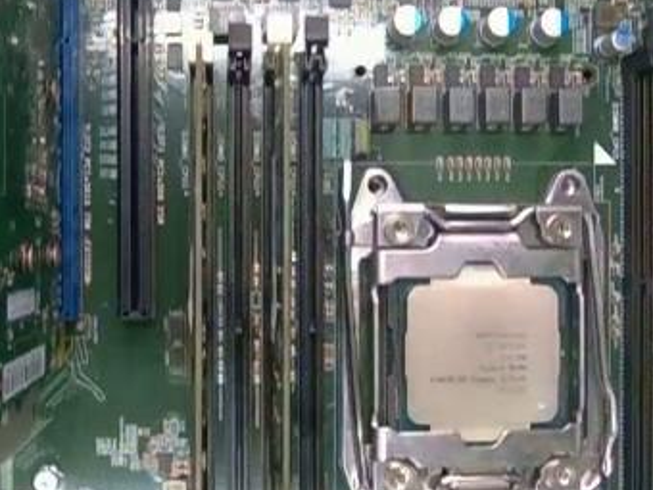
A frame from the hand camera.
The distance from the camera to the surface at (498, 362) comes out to twenty-two centimetres.
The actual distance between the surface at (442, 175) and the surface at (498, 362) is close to five centimetres.
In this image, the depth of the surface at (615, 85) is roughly twenty-three centimetres.
